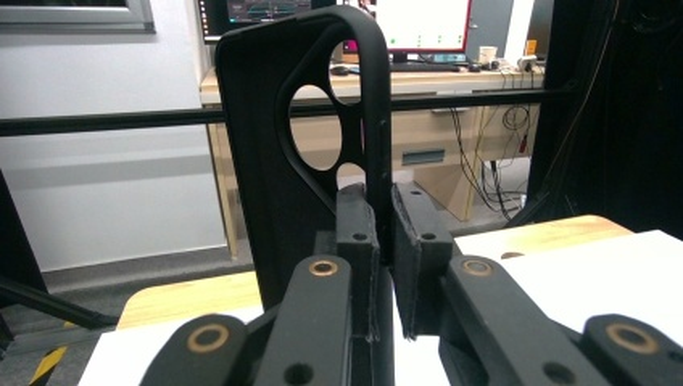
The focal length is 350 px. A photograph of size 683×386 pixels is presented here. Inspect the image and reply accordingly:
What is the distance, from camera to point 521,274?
0.468 meters

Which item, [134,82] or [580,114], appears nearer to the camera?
[134,82]

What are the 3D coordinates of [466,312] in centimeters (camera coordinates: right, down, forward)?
(2.2, 2.2, 6.3)

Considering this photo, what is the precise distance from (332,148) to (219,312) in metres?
1.128

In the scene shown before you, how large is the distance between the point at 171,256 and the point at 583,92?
172.9 cm

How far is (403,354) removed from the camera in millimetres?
353

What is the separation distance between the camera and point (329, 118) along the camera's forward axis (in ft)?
4.697

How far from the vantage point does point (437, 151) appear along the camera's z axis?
1638 mm

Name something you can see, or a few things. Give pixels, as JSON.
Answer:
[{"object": "phone case", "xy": [266, 161]}]

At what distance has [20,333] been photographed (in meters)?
1.171

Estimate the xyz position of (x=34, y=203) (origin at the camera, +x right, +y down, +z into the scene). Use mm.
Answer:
(-1095, 39, 1231)

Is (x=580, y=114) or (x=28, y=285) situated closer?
(x=28, y=285)

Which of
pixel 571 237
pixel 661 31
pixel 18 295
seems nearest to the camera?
pixel 571 237

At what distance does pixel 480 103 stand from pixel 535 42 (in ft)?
3.443

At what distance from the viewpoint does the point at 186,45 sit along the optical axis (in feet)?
3.790

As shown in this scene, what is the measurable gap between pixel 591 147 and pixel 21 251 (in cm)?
200.3

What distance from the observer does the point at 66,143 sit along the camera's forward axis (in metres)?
1.183

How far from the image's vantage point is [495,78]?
1.540 meters
